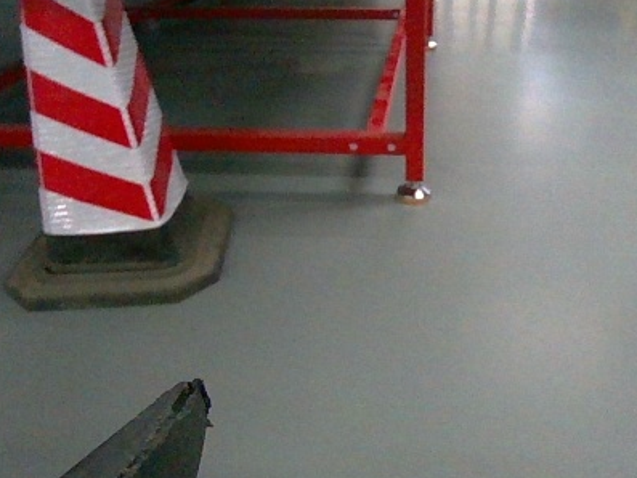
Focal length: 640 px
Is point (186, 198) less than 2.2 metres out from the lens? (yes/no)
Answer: Yes
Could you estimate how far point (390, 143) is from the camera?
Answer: 1.36 metres
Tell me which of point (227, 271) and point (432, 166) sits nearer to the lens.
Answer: Point (227, 271)
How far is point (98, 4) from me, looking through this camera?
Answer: 1.04 metres
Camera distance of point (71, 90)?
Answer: 1.07 metres
